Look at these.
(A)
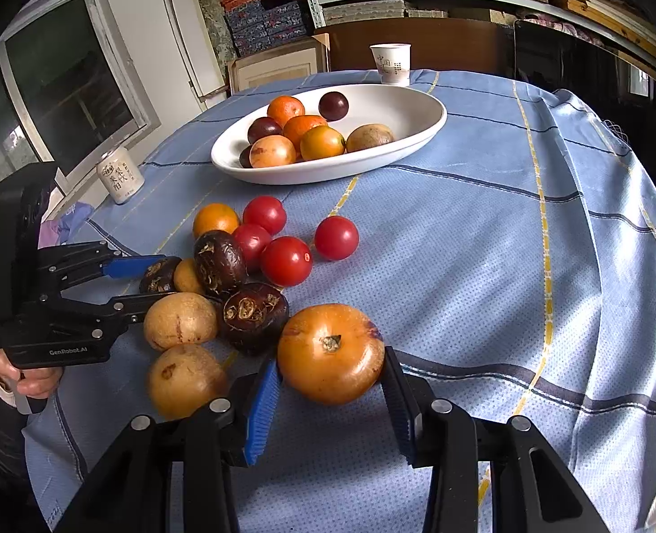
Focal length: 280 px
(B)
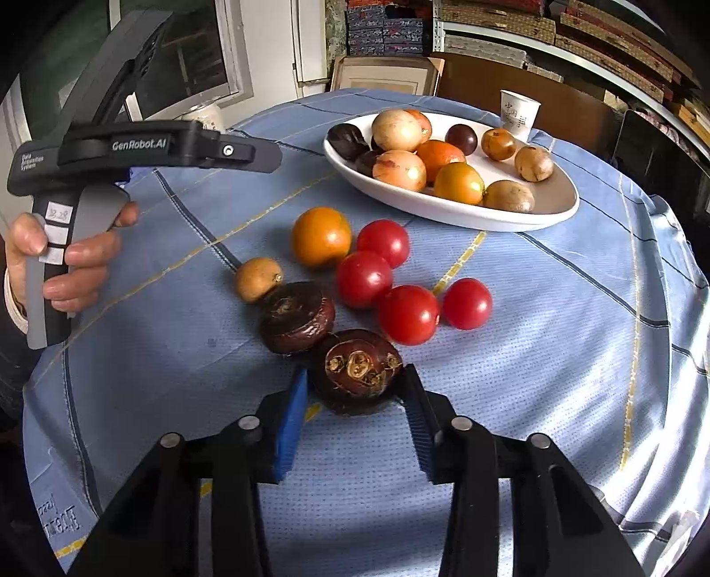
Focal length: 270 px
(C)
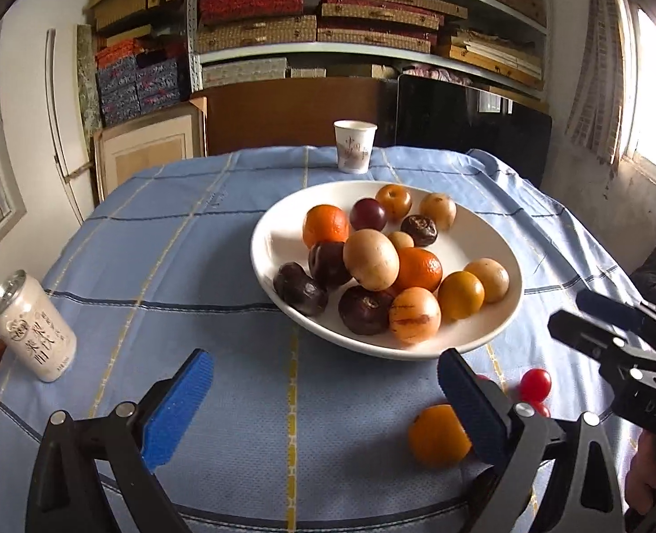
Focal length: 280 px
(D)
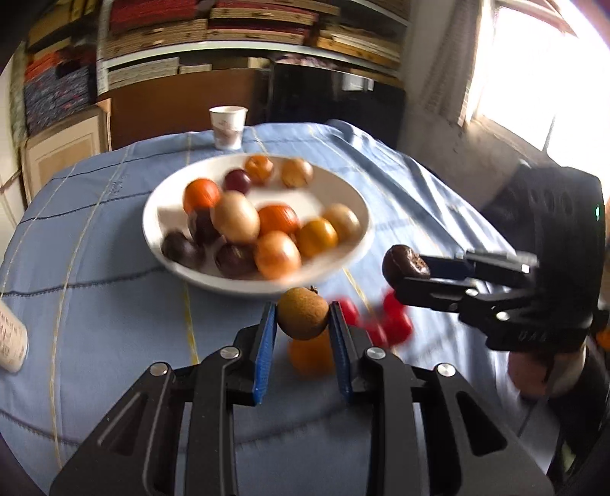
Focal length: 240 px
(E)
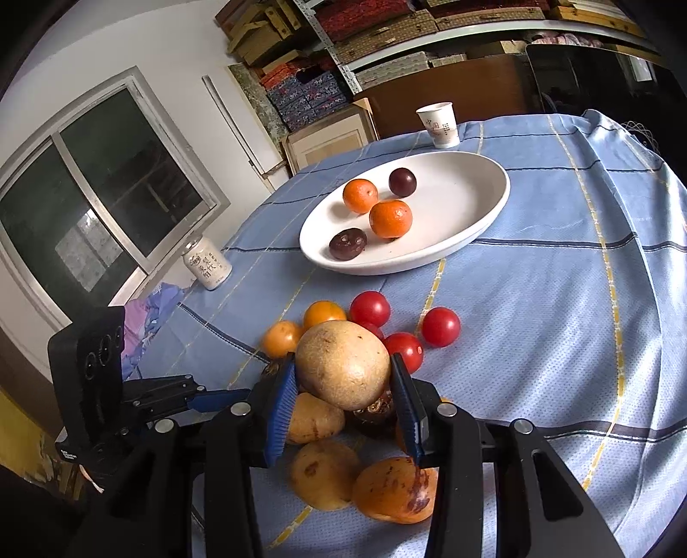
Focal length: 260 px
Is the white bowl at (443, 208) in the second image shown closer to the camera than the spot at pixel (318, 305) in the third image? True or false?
True.
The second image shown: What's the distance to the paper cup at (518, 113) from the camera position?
Roughly 12.1 inches.
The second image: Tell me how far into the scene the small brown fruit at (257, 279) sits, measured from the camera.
Roughly 5.7 inches.
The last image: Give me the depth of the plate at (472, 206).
Roughly 10.1 inches.
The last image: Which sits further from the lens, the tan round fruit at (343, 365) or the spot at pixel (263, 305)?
The spot at pixel (263, 305).
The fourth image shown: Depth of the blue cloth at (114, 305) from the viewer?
Roughly 6.4 inches.
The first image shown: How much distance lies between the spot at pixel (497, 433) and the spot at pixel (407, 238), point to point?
Roughly 5.2 inches.
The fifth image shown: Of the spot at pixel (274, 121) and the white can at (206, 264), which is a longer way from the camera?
The spot at pixel (274, 121).
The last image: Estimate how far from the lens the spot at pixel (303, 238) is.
Roughly 12.1 inches.
